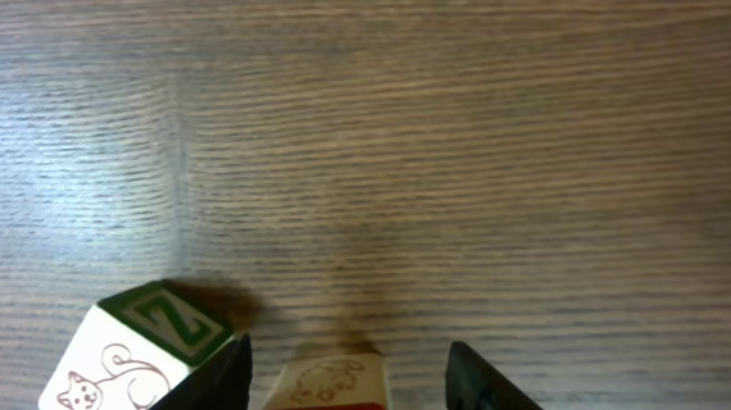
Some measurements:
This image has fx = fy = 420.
Q1. Is the cat-picture block located at (145,337) closer to the image's right edge than to its left edge?
a) no b) yes
A1. a) no

Q2. Suppose the cat-picture block located at (145,337) gets flicked horizontally so it leaves the picture as soon as possible. Does it go left or right?
a) right b) left
A2. b) left

